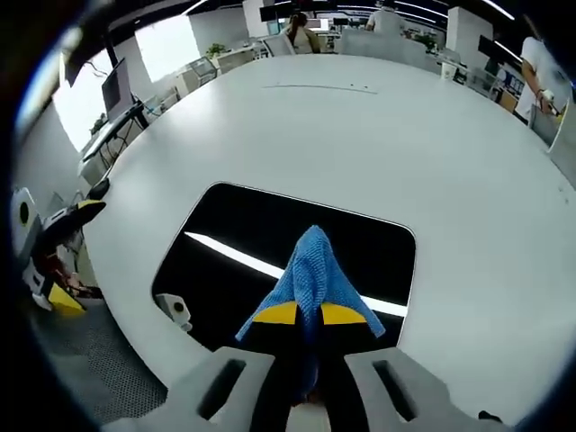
Out of the blue cleaning cloth at pixel (313, 274) and the spot at pixel (149, 240), which one is the farther away? Answer: the spot at pixel (149, 240)
Find the distance between the spot at pixel (247, 97) and the camera. Answer: 383 mm
Quick one: the spot at pixel (185, 205) or the spot at pixel (154, 256), which is farther out from the camera? Answer: the spot at pixel (185, 205)
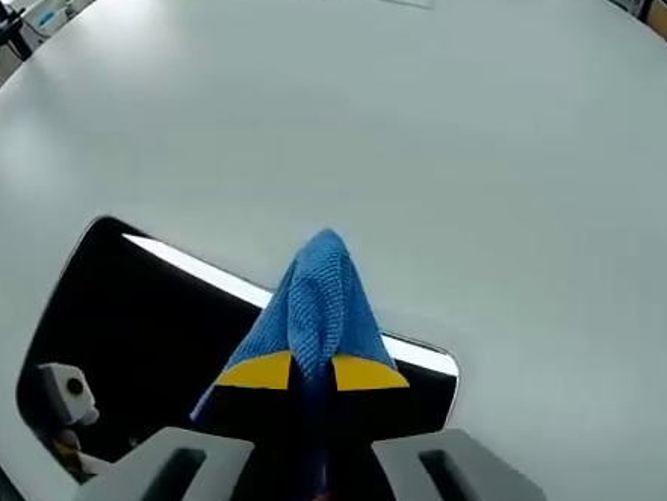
Out of the table at pixel (398, 100) and the cleaning cloth at pixel (319, 306), which one is the farther away? Answer: the table
Find the distance between the spot at pixel (206, 109) and the camera. Answer: 203 mm
Quick one: the spot at pixel (354, 276) or the spot at pixel (215, 282), which is farther out from the camera? Answer: the spot at pixel (215, 282)
